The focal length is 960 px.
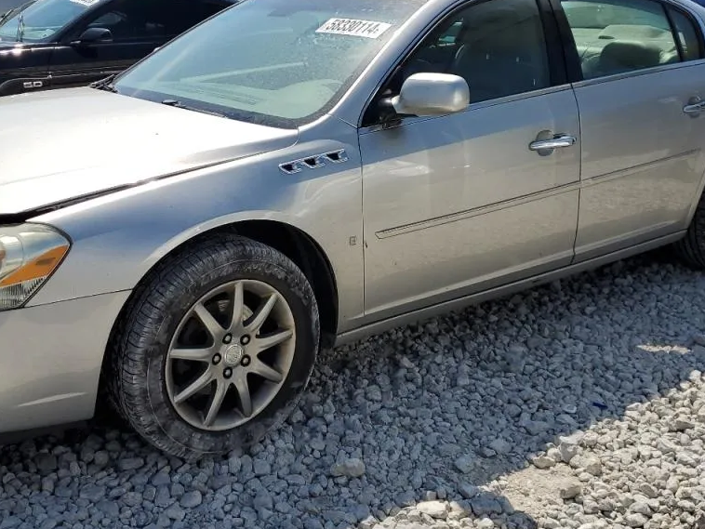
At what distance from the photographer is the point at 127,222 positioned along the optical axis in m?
2.89

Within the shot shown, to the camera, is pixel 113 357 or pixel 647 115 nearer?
pixel 113 357

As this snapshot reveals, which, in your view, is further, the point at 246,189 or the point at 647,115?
the point at 647,115

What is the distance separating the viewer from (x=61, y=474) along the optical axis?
313 centimetres

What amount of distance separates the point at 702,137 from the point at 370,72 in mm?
2007

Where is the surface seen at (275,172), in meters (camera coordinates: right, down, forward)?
(-0.26, -0.31, 3.22)

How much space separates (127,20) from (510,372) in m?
5.15

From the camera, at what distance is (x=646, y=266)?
207 inches

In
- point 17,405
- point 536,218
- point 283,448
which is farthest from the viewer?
point 536,218

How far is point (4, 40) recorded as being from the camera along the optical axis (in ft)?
23.9

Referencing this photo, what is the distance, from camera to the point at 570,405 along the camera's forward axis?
3.72 meters

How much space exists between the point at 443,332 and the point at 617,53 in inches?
59.5

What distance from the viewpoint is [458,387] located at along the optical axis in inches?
151

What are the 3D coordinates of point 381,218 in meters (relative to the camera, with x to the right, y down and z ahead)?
(0.11, -0.17, 3.48)

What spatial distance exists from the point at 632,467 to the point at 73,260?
196 cm

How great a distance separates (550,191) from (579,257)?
453 mm

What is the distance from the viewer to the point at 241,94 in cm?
371

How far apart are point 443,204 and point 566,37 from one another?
1.11 m

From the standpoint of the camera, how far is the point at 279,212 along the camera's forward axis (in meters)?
3.20

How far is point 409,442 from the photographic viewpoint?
342 centimetres

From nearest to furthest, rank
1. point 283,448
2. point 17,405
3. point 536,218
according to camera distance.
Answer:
point 17,405 < point 283,448 < point 536,218

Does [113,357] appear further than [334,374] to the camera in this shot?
No

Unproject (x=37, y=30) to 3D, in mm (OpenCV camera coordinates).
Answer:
(-2505, -1863, 7426)
